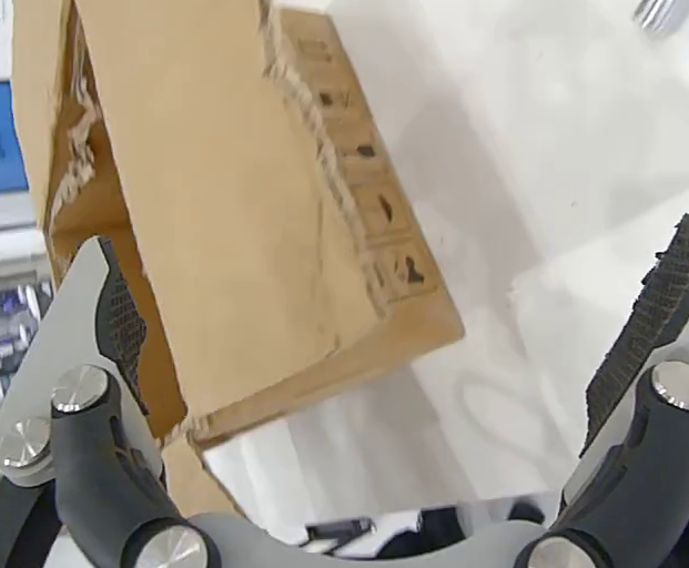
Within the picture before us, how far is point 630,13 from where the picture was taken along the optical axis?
181mm

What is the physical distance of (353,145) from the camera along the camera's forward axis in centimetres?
31.8

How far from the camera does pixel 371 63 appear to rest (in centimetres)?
31.8

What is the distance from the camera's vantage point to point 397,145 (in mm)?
314

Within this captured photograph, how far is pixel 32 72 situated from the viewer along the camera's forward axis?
417 millimetres

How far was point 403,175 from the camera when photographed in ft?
1.040

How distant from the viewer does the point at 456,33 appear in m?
0.255
